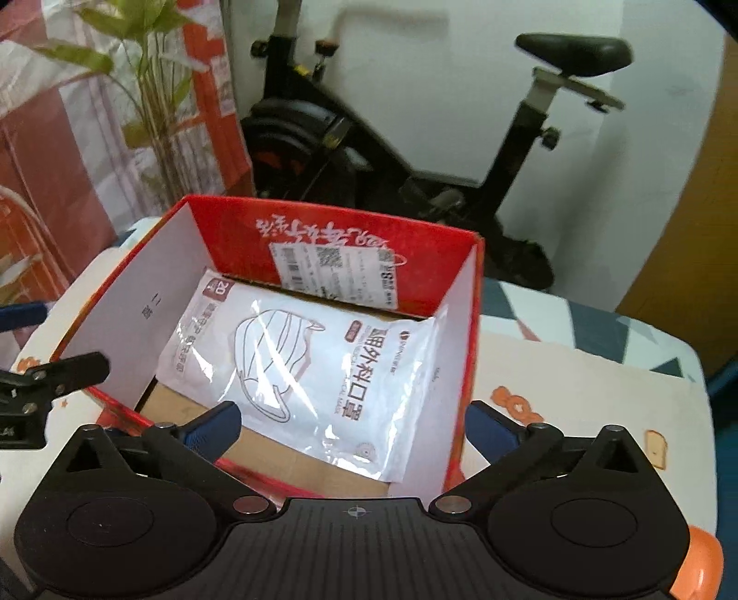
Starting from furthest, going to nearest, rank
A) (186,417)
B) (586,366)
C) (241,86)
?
1. (241,86)
2. (586,366)
3. (186,417)

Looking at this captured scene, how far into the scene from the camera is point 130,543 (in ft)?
0.127

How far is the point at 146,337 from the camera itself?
0.993 ft

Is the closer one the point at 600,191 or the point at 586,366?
the point at 586,366

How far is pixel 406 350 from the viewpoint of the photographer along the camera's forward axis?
308 mm

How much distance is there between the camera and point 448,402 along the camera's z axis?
0.202 m

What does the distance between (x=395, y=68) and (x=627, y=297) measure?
84.2 cm

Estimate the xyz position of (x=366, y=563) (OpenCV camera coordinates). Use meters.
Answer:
(0.002, 0.036, 0.043)

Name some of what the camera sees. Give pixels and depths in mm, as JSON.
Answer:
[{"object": "cartoon-printed tablecloth", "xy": [576, 383], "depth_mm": 313}]

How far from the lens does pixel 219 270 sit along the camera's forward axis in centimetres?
39.9

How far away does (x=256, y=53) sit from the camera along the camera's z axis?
622mm

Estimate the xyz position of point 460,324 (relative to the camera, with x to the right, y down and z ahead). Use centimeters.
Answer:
(7.7, 0.2, 23.8)

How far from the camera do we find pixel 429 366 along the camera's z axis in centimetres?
28.6

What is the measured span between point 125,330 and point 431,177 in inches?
28.95

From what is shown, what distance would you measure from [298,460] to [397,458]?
0.083 meters

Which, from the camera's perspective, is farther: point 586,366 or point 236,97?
point 236,97

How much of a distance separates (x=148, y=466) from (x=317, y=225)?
26.7cm

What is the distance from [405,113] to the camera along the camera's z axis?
0.887 meters
